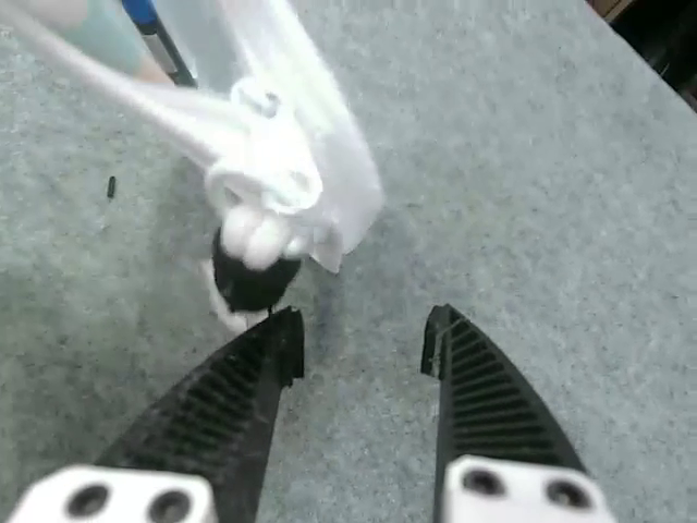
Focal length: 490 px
[request] What's the range from the camera to pixel (104, 428), in mm? A rough figure will do. Spell it out.
[reply] two hundred thirty-six millimetres
[request] What's the range from the camera to pixel (335, 398), in mm? A rough figure will do. Spell it out.
[reply] two hundred sixty-six millimetres
[request] What's the range from the camera to pixel (347, 68), in mm? A rough figure will do. Spell it out.
[reply] three hundred thirty-seven millimetres
[request] What's the range from the camera to pixel (143, 408), in mm? A rough figure will do. Spell it out.
[reply] two hundred forty-two millimetres
[request] What's the range from the camera to pixel (371, 311), in mm? A rough figure will do. Spell it out.
[reply] two hundred eighty-five millimetres
[request] What's the range from the camera to pixel (98, 245), in mm? A rough figure will do. Spell it out.
[reply] two hundred sixty-two millimetres
[request] distance camera pixel (635, 387)
Measure in mm. A rough figure will do. Spell it out.
[reply] three hundred twelve millimetres
[request] What is the true 3D distance from pixel (635, 387) to pixel (347, 68), in mm? A rough figure will do. Spell it out.
[reply] two hundred seventy-nine millimetres
